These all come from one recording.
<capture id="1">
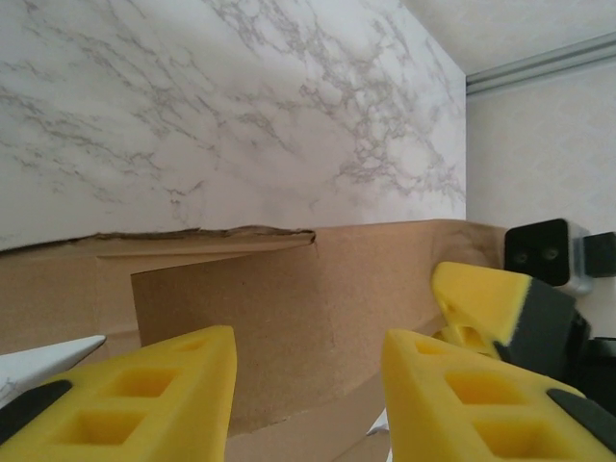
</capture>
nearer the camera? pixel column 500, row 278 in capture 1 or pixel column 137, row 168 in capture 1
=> Pixel column 500, row 278 in capture 1
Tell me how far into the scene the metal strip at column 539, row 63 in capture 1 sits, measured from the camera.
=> About 66 cm
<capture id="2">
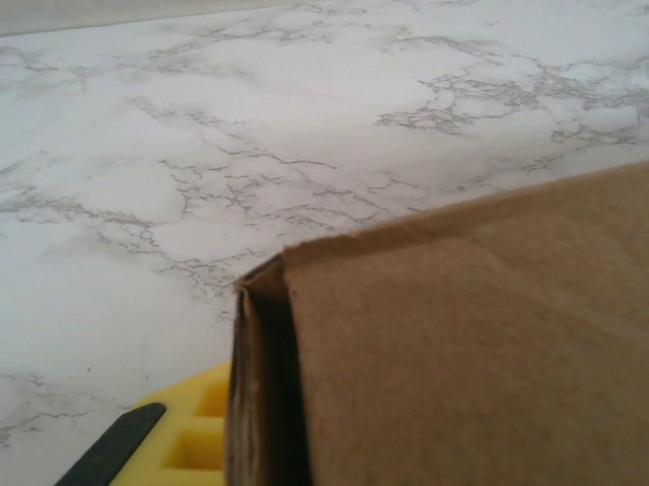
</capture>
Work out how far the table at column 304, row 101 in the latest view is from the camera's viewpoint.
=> About 30 cm
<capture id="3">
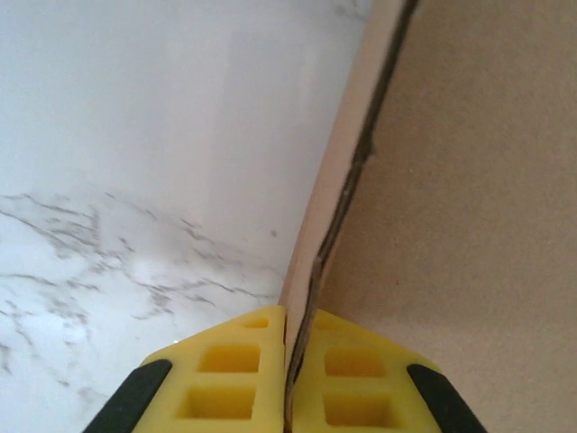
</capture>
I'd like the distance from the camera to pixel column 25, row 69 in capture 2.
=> About 34 cm
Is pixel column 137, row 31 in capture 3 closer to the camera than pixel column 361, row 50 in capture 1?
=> Yep
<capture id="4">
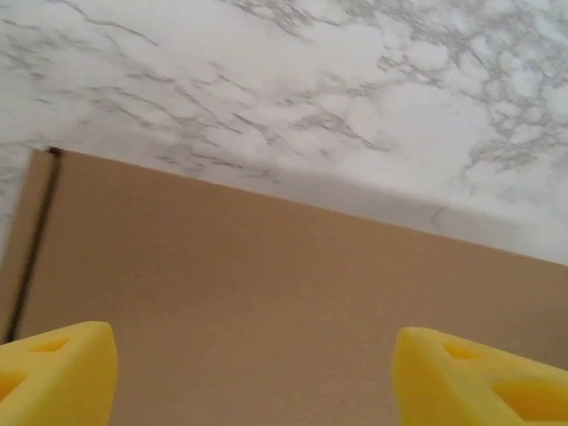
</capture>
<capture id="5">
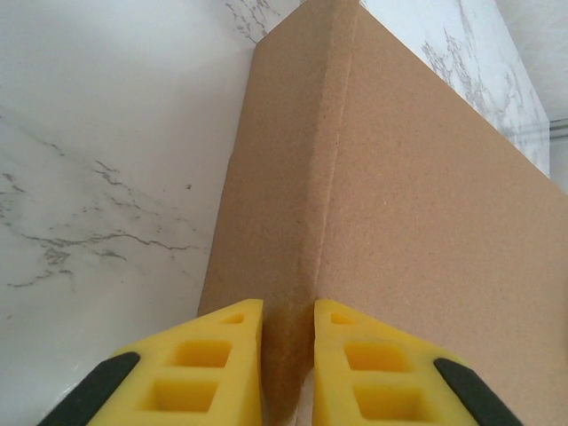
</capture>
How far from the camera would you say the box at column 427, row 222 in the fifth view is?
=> About 13 cm
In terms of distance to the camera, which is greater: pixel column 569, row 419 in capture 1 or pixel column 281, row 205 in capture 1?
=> Pixel column 281, row 205 in capture 1
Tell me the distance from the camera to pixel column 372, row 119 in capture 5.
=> About 12 cm
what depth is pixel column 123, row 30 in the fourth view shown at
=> About 24 cm
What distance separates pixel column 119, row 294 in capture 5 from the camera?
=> About 11 cm
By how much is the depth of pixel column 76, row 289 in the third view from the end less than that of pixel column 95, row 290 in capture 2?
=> 11 cm
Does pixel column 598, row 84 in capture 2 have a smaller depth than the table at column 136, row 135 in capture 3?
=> Nope
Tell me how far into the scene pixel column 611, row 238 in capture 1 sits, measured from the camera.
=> About 21 cm
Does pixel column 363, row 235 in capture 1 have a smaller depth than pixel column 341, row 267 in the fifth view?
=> Nope
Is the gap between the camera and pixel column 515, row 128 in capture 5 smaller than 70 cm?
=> Yep
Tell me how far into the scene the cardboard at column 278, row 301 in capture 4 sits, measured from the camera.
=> About 19 cm
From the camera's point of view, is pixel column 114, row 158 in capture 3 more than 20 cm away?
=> Nope
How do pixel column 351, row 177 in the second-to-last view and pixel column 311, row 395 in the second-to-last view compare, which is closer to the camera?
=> Pixel column 311, row 395 in the second-to-last view
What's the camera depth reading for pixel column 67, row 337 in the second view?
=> About 21 cm
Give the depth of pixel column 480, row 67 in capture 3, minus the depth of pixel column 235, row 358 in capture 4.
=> -7 cm
